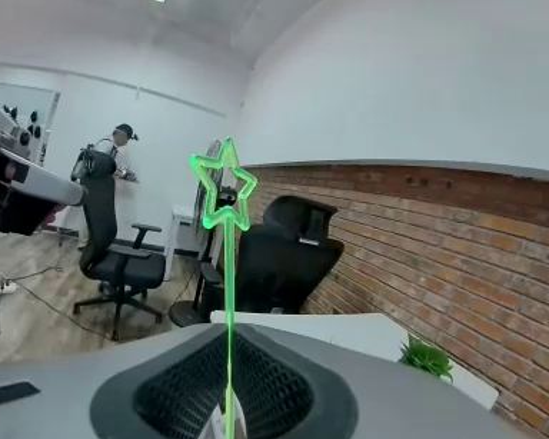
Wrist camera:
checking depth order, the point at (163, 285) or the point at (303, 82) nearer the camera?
point at (303, 82)
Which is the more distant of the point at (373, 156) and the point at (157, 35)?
point at (157, 35)
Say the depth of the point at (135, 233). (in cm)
246
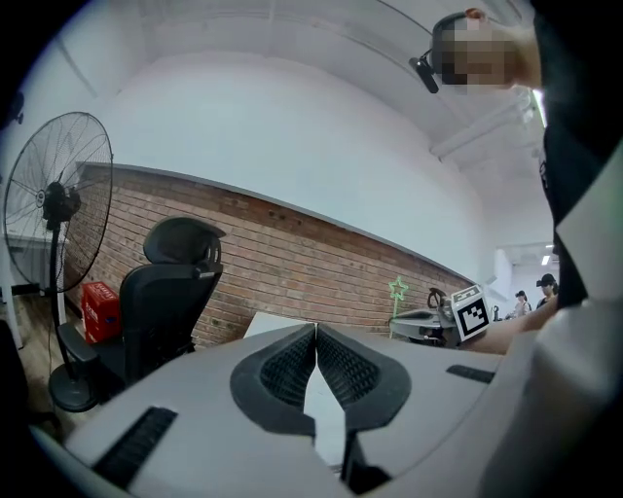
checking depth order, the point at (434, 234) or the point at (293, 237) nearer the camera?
point at (293, 237)
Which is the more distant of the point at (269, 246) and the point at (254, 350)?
point at (269, 246)
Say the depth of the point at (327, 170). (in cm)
90
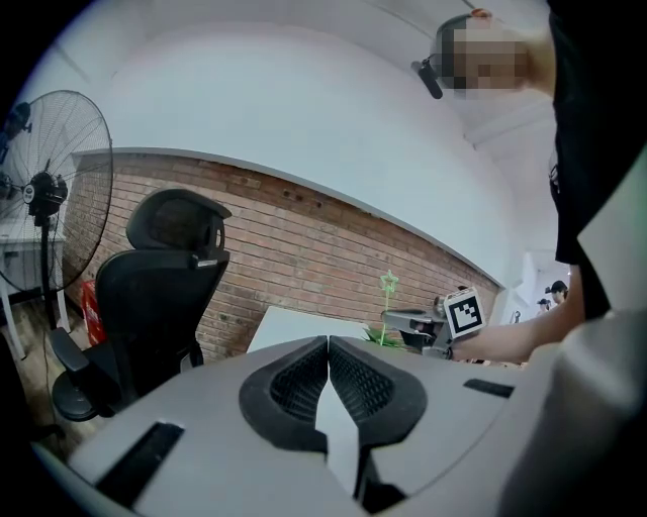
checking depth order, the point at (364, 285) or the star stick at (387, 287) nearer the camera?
star stick at (387, 287)
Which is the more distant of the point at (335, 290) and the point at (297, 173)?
point at (335, 290)
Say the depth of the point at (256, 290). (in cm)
78
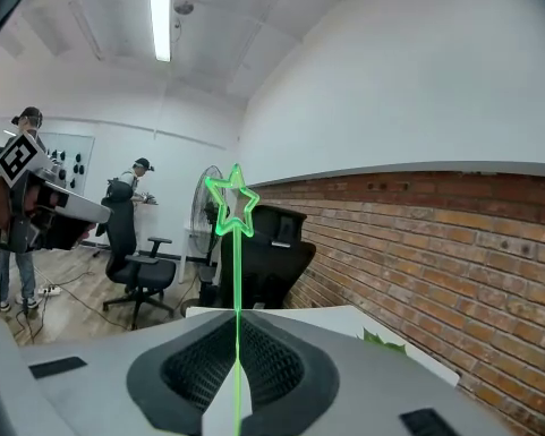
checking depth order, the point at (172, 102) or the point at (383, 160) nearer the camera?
point at (383, 160)
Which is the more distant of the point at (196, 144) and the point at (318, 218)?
point at (196, 144)
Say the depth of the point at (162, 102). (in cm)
227
